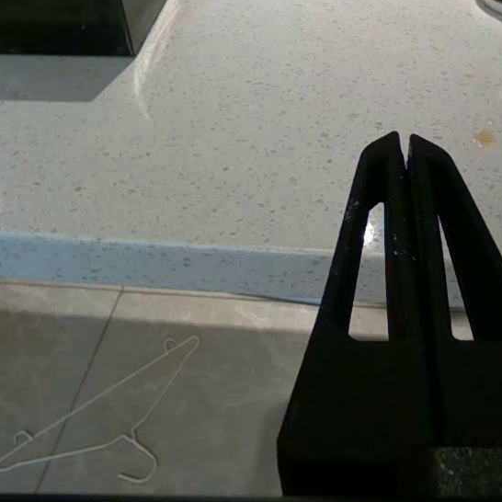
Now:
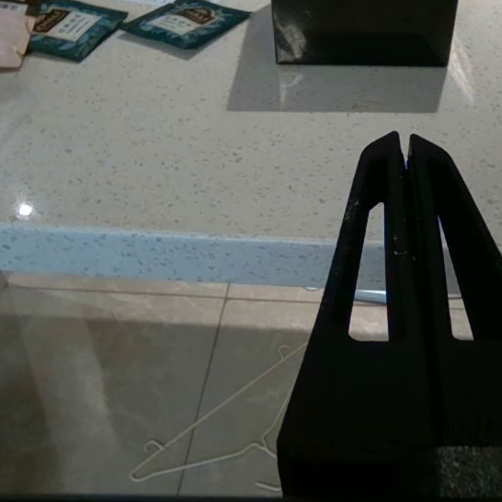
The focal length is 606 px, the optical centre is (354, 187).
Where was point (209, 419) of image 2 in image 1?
[83, 410]
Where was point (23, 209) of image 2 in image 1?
out of view
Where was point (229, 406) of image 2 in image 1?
[105, 398]
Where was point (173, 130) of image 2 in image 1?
out of view
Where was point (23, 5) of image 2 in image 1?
out of view
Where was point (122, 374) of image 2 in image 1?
[5, 365]
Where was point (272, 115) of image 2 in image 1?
out of view
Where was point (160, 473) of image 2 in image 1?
[26, 463]
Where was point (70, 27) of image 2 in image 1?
out of view
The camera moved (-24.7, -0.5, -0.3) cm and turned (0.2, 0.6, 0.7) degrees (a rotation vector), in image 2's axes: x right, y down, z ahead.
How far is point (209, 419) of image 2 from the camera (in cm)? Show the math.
In image 1: (83, 410)
Lens distortion: small
With the camera's turn undone = (83, 410) rotated by (-0.2, -0.6, -0.7) degrees = (78, 417)
Disparity in x = 78 - 209 = -131 px
Pixels from centre = 78 - 354 = -276 px
Depth = (focal length * move right - pixels from centre * move ahead) / disparity = (606 * (-24.7) - (-276) * (-0.3)) / (-131) = (-14968.2 - 82.8) / (-131) = -15051 / (-131) = 114.9 cm
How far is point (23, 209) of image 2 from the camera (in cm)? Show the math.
In image 1: out of view, so can't triangulate
Depth by eye ~ 34.4 cm
